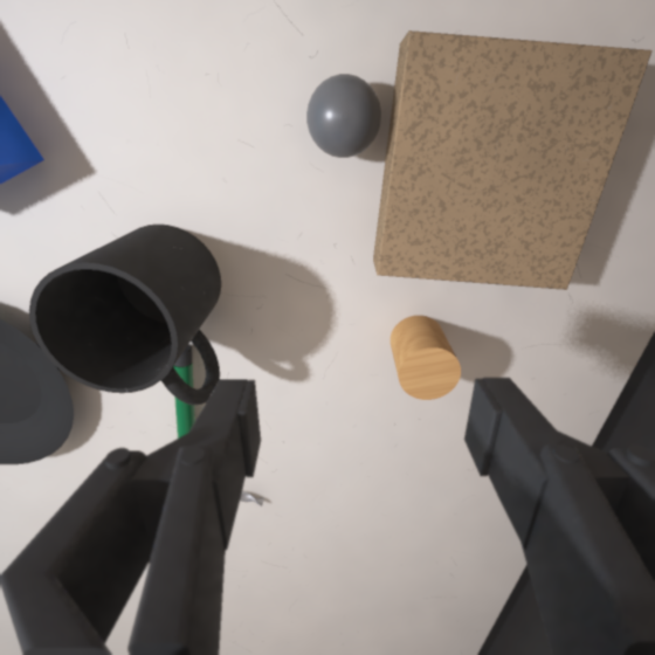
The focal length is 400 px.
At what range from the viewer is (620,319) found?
11.20 inches

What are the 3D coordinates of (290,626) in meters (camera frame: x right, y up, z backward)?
(-0.042, -0.343, -0.464)

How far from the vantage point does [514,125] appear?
0.203 meters

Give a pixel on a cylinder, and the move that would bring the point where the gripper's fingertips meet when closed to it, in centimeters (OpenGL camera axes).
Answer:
[423,358], offset (4.9, 0.5, -13.2)

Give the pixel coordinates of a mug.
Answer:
(124, 321)

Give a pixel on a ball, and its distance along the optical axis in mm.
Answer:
(344, 116), 198 mm

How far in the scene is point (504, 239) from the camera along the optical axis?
0.228 meters

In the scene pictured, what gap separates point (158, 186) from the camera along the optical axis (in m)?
0.253

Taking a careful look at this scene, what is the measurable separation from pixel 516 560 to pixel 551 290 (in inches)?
11.37

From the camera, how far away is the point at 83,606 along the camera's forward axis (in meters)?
0.067

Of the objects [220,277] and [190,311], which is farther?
[220,277]

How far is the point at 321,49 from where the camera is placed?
0.219 m

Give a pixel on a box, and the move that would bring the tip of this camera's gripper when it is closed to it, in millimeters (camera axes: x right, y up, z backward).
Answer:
(498, 156), offset (78, 112, -93)

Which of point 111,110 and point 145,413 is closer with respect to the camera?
point 111,110

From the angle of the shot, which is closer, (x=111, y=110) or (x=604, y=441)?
(x=111, y=110)

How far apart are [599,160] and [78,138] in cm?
29.3

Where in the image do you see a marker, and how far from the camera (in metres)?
(181,408), 0.311 metres

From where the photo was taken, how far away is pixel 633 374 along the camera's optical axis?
13.93 inches

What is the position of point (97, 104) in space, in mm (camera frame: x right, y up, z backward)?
(-133, 129, -234)

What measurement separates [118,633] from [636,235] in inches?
25.71

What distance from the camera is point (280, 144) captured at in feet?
0.789

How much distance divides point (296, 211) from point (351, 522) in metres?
0.292
